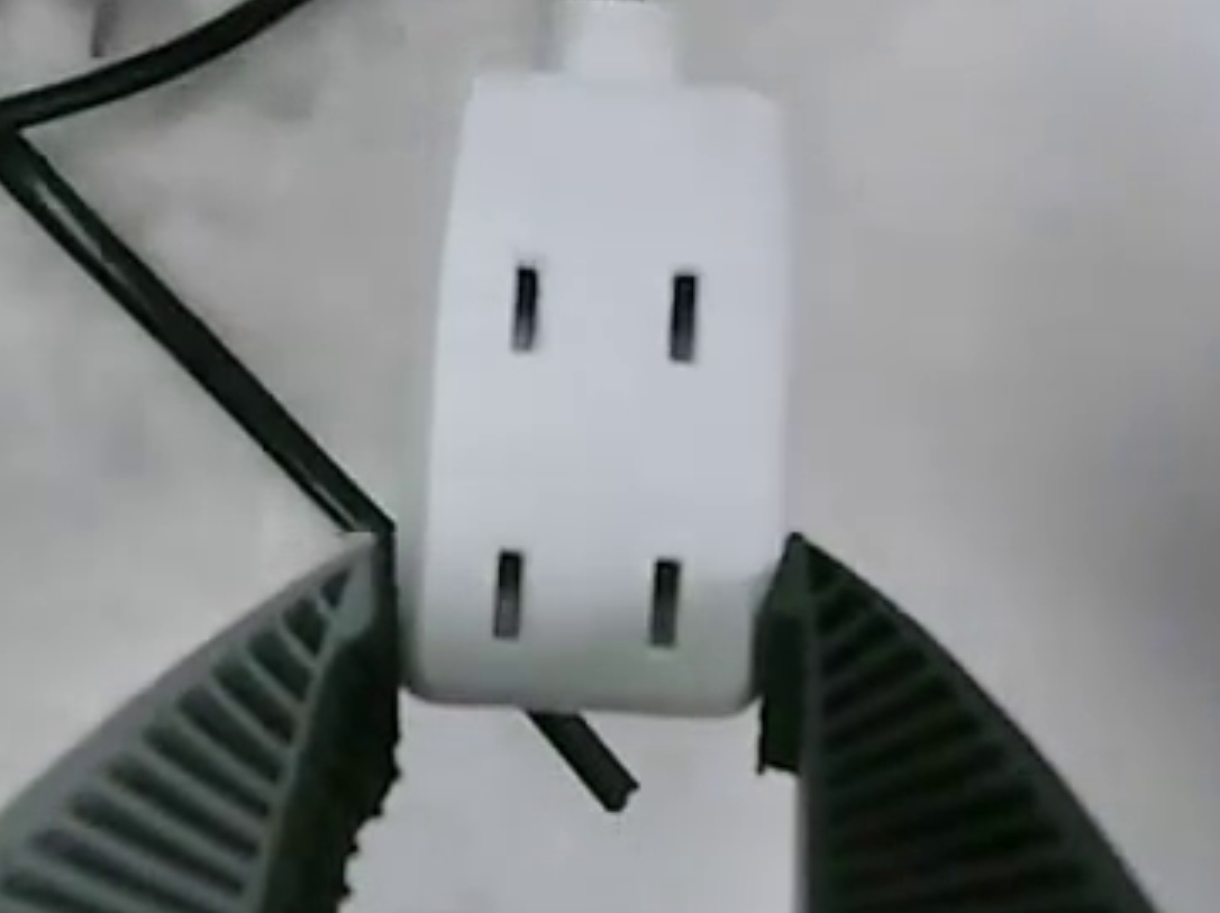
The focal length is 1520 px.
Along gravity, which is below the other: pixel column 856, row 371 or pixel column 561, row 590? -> Pixel column 856, row 371.
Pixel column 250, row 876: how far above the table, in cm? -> Approximately 9.6 cm.
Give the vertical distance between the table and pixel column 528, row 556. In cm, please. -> Approximately 6.6 cm.
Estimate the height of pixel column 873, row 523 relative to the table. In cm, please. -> Approximately 0.0 cm.
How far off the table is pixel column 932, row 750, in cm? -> Approximately 8.4 cm.
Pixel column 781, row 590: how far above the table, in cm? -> Approximately 6.6 cm.
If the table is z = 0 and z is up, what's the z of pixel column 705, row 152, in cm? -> Approximately 5.4 cm.
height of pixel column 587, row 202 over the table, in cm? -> Approximately 5.7 cm.
